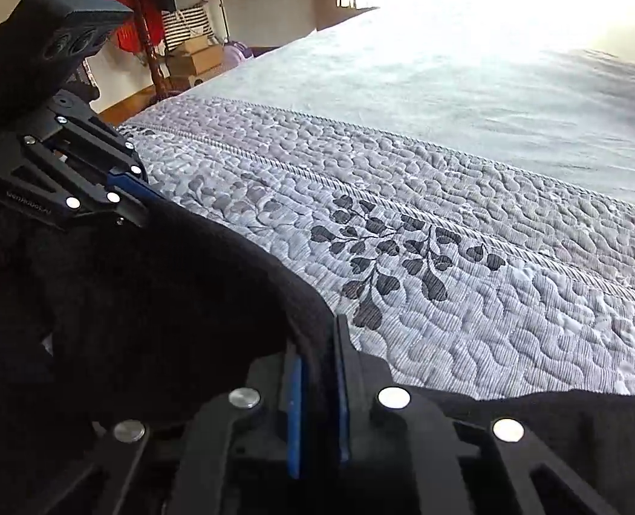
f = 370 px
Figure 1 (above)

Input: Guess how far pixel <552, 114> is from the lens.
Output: approx. 0.489 metres
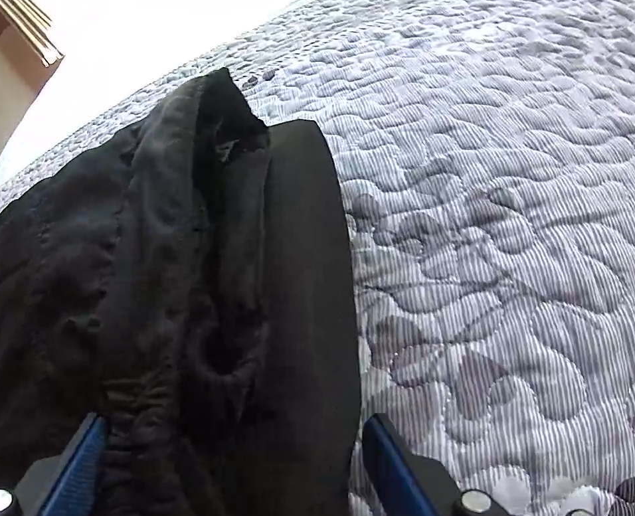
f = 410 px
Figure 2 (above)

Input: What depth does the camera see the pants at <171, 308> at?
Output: approx. 0.088 metres
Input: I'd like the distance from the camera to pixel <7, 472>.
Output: approx. 0.101 metres
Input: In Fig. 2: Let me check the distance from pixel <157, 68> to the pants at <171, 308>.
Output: approx. 0.588 metres
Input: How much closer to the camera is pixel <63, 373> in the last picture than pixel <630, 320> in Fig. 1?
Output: 0.114 metres
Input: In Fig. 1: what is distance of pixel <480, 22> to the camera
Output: approx. 1.025 metres
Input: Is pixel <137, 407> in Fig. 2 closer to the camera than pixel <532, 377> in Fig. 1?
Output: yes
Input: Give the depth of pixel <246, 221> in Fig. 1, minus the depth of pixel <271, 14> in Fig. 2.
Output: -0.099 metres
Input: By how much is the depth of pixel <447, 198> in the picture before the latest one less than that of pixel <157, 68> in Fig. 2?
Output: 0.177 metres
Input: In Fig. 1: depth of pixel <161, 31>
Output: approx. 1.659 metres
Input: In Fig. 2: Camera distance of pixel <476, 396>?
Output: approx. 0.125 metres
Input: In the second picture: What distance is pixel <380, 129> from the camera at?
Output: approx. 0.225 metres
